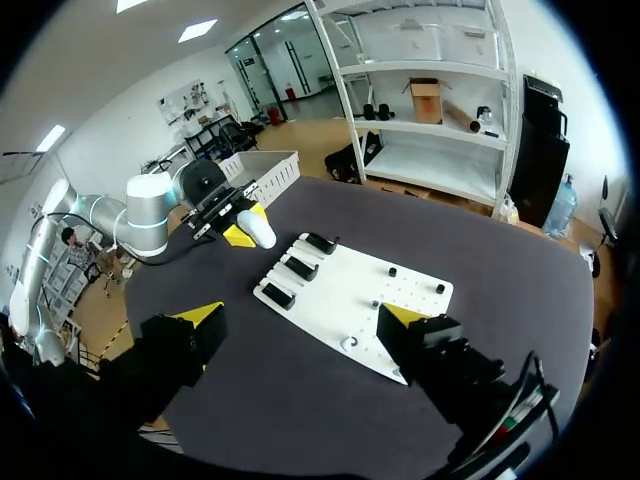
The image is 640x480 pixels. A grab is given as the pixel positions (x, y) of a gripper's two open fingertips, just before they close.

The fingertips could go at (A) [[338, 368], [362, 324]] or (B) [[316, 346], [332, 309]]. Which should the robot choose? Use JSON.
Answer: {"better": "A", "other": "misses"}

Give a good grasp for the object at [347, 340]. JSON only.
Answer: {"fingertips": [[340, 339], [362, 350]]}

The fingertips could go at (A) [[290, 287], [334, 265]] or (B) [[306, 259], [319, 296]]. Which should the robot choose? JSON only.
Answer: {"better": "A", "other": "slips"}

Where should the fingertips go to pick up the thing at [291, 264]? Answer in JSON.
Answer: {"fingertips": [[297, 282], [311, 263]]}

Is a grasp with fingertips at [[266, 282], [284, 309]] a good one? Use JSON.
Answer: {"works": false, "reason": "finger_hits_object"}

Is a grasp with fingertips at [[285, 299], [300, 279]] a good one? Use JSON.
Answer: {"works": false, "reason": "finger_hits_object"}

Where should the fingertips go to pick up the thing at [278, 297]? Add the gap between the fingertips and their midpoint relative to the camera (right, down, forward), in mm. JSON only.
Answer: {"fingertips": [[274, 310], [290, 290]], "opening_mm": 42, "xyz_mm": [-40, 108, 326]}

